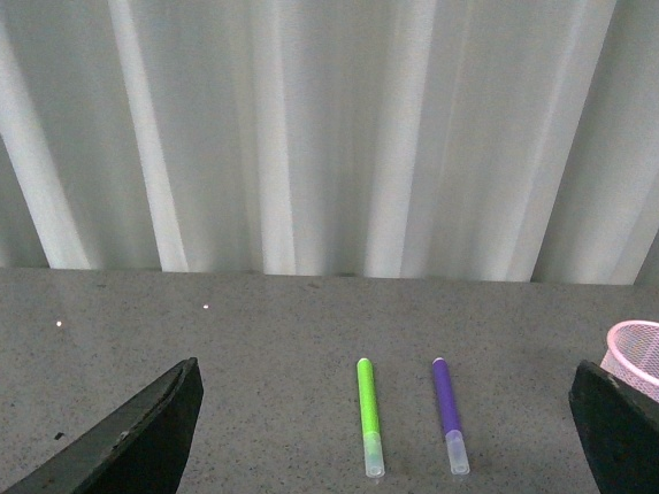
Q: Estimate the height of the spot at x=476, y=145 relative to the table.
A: 0.184 meters
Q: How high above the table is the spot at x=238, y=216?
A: 0.070 meters
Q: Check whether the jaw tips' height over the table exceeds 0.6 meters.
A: No
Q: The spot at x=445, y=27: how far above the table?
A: 0.319 meters
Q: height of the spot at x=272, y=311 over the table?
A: 0.000 meters
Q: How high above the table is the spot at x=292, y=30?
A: 0.311 meters
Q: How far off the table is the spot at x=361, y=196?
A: 0.110 meters
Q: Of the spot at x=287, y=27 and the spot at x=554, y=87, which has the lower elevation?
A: The spot at x=554, y=87
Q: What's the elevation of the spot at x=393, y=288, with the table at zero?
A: 0.000 meters
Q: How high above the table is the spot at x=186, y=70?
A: 0.265 meters
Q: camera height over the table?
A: 0.332 meters
